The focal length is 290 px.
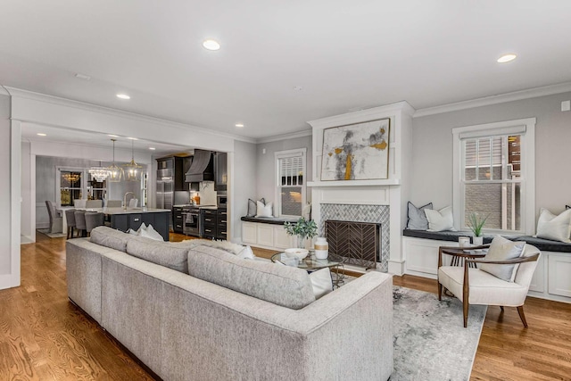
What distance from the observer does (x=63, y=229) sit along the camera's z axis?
836cm

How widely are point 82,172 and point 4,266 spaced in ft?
22.6

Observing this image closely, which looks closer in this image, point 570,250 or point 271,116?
point 570,250

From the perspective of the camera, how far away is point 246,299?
57.8 inches

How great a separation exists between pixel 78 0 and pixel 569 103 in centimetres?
526

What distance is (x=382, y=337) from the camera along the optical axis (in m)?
1.77

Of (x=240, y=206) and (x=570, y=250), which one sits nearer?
(x=570, y=250)

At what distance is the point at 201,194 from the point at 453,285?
7546mm

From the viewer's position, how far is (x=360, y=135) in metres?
4.72

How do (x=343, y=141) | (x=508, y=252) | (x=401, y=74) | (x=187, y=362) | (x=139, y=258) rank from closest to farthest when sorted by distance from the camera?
(x=187, y=362) < (x=139, y=258) < (x=508, y=252) < (x=401, y=74) < (x=343, y=141)

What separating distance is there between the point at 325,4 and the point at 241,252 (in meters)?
1.94

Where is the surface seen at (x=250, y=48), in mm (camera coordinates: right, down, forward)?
(-332, -1336, 2736)

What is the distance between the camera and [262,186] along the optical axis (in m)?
7.15

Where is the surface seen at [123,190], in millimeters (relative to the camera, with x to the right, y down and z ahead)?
(-5738, 0, 10297)

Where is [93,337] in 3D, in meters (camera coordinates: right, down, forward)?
(-1.66, 1.27, 2.50)

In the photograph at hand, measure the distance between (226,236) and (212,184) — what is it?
233cm

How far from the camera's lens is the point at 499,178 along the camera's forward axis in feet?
13.7

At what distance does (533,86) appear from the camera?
3674 mm

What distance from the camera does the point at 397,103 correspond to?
428cm

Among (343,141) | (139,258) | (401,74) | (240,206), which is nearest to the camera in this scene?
(139,258)

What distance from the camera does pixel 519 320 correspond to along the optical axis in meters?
2.90

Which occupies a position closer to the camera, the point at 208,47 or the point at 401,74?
the point at 208,47

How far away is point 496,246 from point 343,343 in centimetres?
252
